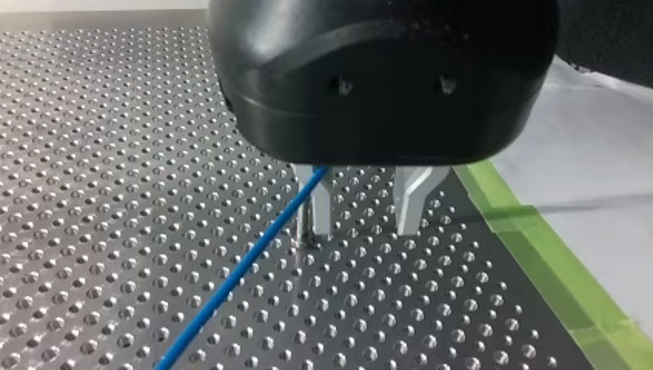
What distance is there between pixel x=459, y=272 and pixel x=307, y=276, in inches? Leave out the unit.
=> 4.4
what's the real distance pixel x=442, y=258 to pixel x=627, y=344
(in inches) Leave out the unit.
=> 5.1
In the actual world, pixel x=359, y=235 is how far from pixel x=570, y=90, in inches? Leave out the unit.
=> 16.5
Pick the farther one: pixel x=442, y=258 or pixel x=390, y=341.
=> pixel x=442, y=258
